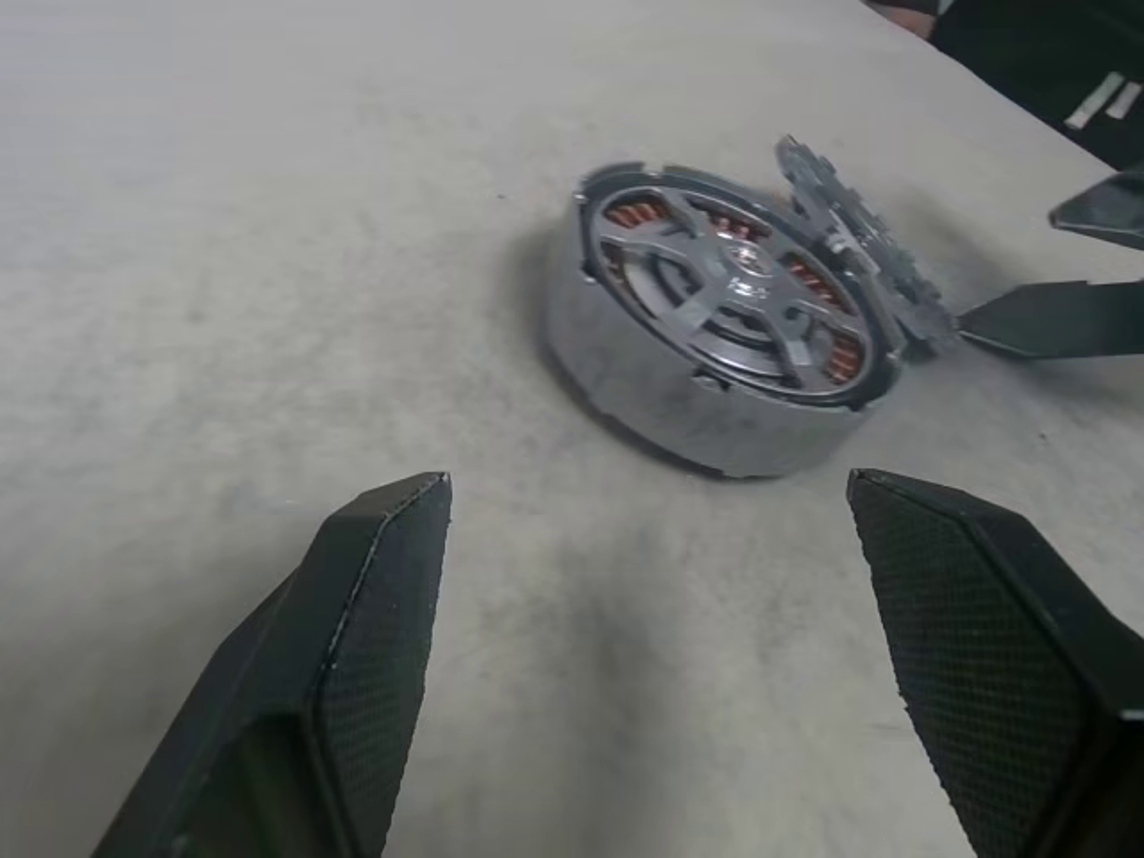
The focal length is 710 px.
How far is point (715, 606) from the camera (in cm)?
13.9
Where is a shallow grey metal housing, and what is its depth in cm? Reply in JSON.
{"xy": [708, 322], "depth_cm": 15.9}
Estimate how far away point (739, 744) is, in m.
0.122
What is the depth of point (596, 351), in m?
0.154
